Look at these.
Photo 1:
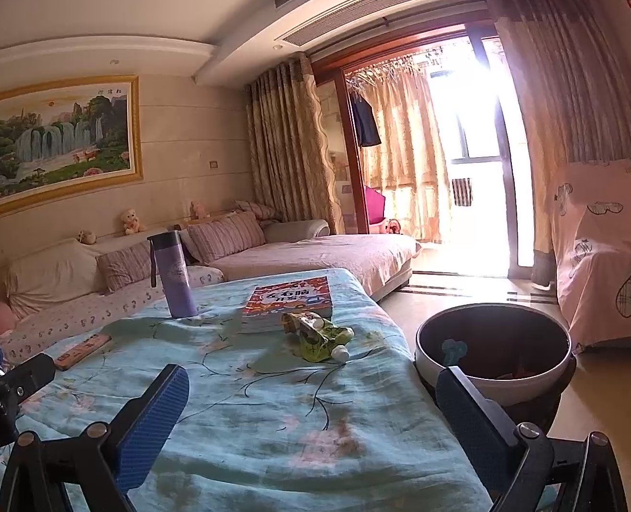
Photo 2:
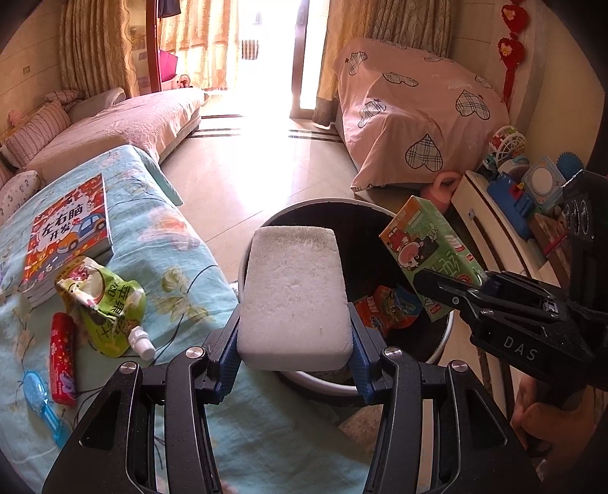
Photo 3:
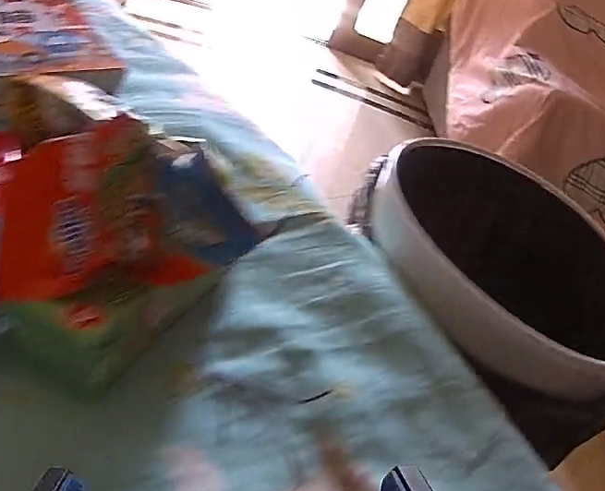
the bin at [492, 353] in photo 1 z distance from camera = 37 cm.
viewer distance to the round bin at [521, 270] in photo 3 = 42 cm.
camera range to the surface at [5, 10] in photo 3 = 35 cm.
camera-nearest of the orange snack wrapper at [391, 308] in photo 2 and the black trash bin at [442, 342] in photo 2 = The black trash bin.
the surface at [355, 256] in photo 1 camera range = 163 cm.
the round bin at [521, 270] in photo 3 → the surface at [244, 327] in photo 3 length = 28 cm.
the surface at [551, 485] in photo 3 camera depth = 21 cm.
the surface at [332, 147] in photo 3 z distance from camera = 155 cm.
